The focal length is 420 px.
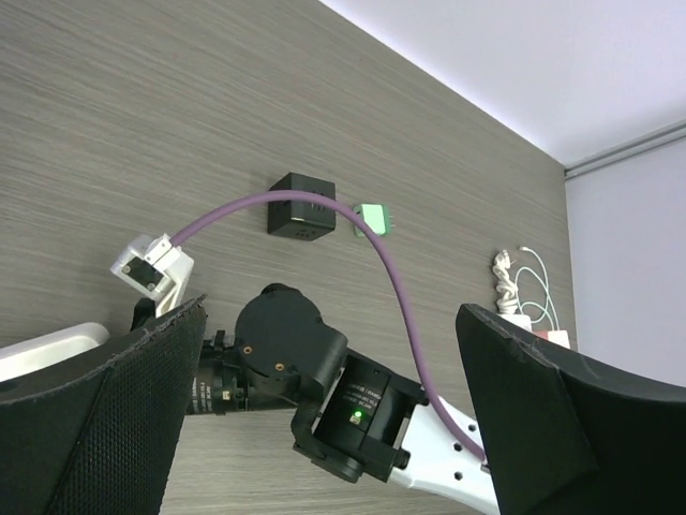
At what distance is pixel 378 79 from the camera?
0.66 meters

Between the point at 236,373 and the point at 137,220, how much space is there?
20.2 cm

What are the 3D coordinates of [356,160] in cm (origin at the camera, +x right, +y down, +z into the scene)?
(1.7, -14.1, 59.7)

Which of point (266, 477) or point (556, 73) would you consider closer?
point (266, 477)

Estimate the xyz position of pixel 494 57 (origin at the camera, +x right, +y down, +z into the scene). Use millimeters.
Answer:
(256, -344, 711)

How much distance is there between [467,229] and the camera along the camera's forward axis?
711 millimetres

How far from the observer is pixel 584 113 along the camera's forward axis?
821 mm

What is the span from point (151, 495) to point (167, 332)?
0.04 m

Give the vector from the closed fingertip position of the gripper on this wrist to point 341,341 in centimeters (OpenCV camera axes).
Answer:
(0.2, 3.3, 11.3)

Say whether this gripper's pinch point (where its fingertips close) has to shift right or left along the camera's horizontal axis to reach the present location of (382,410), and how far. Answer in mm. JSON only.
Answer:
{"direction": "right", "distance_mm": 30}

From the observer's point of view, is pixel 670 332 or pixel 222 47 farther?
pixel 670 332

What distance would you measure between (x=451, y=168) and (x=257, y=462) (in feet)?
1.77

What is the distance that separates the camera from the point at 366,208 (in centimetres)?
55.5

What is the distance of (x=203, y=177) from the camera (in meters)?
0.46

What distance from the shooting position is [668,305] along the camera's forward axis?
775mm

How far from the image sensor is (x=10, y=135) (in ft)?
1.20

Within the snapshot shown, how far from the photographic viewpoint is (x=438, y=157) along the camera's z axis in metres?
0.71

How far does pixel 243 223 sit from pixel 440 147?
394 mm

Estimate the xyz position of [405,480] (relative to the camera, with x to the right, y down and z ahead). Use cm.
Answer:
(4.2, 15.0, 28.4)

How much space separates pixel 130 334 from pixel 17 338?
0.32 metres

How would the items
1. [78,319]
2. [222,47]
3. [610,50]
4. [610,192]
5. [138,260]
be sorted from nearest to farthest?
[138,260] < [78,319] < [222,47] < [610,50] < [610,192]

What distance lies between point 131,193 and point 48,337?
0.15 m

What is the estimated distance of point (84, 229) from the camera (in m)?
0.39

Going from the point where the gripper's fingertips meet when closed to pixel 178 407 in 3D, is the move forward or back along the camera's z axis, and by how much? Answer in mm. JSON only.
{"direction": "back", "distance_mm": 26}

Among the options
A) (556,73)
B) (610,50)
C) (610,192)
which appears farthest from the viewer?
(610,192)

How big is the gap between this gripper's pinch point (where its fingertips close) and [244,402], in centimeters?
20.2

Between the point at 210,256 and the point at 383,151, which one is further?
the point at 383,151
